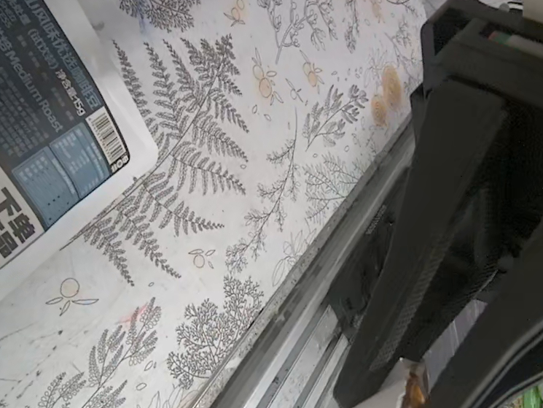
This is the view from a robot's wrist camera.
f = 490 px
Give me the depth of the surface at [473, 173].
Estimated at 11.1 centimetres.
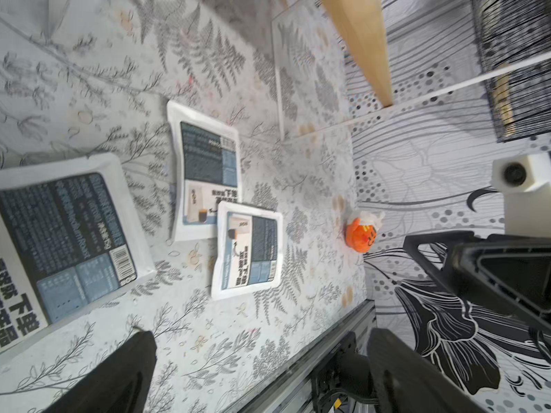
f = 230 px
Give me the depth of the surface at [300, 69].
Estimated at 47.8 centimetres.
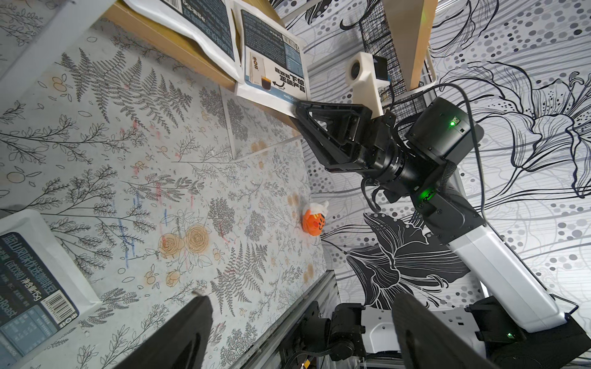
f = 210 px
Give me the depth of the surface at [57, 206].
Estimated at 18.7 centimetres.
